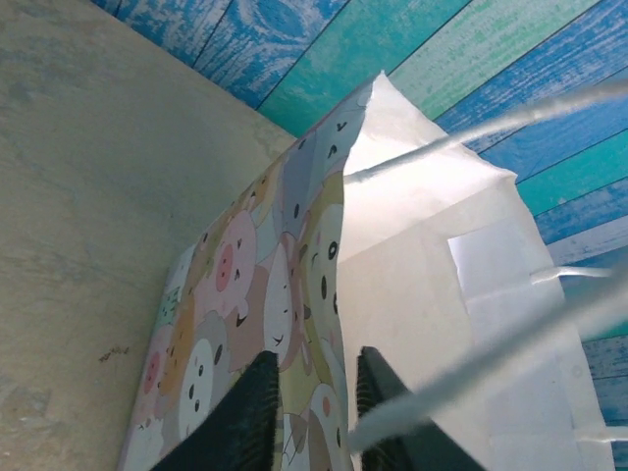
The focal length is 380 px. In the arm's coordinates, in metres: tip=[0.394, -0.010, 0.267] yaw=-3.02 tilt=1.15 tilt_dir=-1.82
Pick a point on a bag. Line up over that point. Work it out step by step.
Bag: at (317, 269)
Where the gripper would land: (89, 431)
Offset right in the image ≈ 0.006 m
Offset up in the image ≈ 0.033 m
Image right, in the arm's axes = (cos(yaw), sin(yaw)) = (cos(-3.02), sin(-3.02)) = (-0.993, -0.121)
Image up, in the arm's axes = (-sin(yaw), cos(yaw)) = (0.121, -0.993)
Move = offset right * image right + offset up * image up = 0.006 * (-0.993, -0.121) + 0.033 * (0.121, -0.993) = (-0.002, -0.033) m
Goal = tip + move = (0.394, -0.010) + (-0.002, -0.033) = (0.392, -0.043) m
Distance to move = sqrt((-0.002)^2 + (-0.033)^2) = 0.033 m
Lined up to begin with (within 0.02 m)? 0.033 >= 0.02, so no
